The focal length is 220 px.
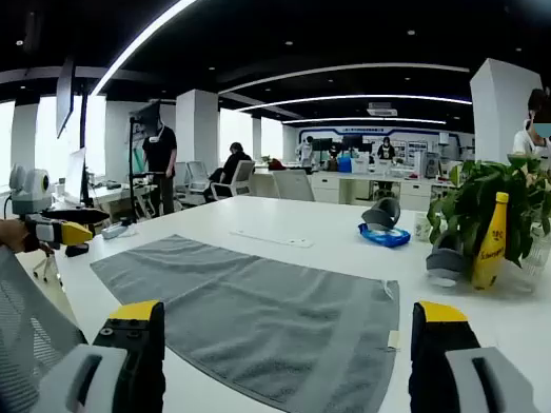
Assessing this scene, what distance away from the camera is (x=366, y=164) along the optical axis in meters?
3.243

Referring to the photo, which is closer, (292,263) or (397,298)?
(397,298)

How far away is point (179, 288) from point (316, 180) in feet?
8.754

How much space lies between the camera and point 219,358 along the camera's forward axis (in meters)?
0.240

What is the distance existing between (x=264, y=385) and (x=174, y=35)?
11.767 ft

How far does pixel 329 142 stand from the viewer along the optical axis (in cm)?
571.6

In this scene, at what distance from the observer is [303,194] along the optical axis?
174.9 centimetres

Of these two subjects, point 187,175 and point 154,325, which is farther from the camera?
point 187,175

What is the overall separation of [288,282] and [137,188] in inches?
91.23

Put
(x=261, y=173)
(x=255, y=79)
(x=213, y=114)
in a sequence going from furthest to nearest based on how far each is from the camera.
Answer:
(x=213, y=114), (x=255, y=79), (x=261, y=173)

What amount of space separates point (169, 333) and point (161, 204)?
2.602 meters

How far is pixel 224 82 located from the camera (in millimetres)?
4152

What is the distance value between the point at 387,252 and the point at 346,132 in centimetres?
588.3

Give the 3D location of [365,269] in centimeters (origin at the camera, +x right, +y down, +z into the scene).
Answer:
(20.8, 14.7, 47.7)

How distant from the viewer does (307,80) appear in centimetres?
421.8

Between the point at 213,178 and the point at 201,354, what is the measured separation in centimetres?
319.2

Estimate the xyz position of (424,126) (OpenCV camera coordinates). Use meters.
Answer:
(4.097, -2.206, 4.879)

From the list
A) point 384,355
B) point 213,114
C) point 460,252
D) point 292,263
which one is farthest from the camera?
point 213,114

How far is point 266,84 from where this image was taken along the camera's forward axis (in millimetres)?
4570

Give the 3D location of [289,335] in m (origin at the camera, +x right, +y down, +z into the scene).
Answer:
(0.019, 0.191, 0.289)

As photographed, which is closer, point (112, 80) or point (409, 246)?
point (409, 246)

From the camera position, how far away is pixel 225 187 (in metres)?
2.865

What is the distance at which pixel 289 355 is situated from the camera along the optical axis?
0.822 feet
